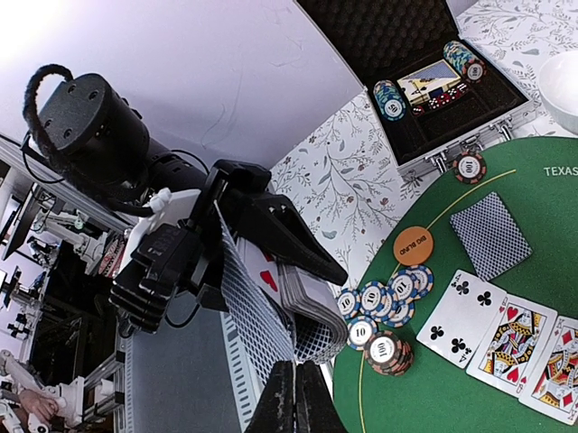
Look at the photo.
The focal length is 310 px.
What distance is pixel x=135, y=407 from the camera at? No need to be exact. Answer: 51 cm
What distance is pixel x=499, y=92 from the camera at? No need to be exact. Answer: 33 cm
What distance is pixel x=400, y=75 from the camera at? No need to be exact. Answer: 45 cm
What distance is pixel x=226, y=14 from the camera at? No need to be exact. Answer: 46 cm
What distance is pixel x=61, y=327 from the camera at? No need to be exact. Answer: 270 cm
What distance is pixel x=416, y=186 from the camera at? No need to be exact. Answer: 38 cm
